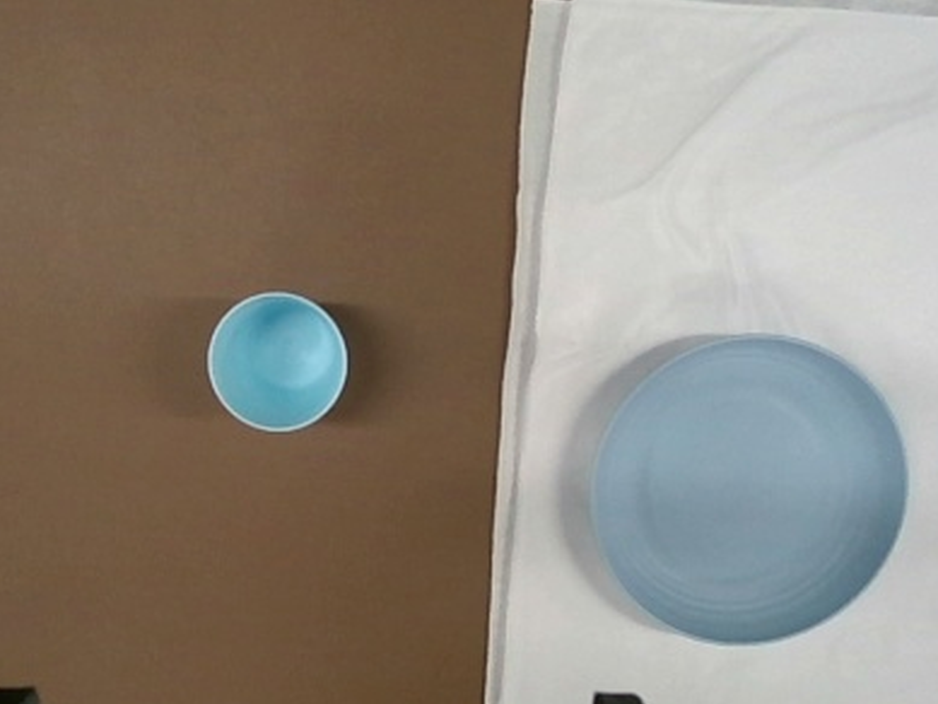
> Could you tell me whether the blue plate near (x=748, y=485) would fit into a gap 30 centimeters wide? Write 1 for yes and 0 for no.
1
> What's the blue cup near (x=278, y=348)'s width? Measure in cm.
roughly 8 centimeters
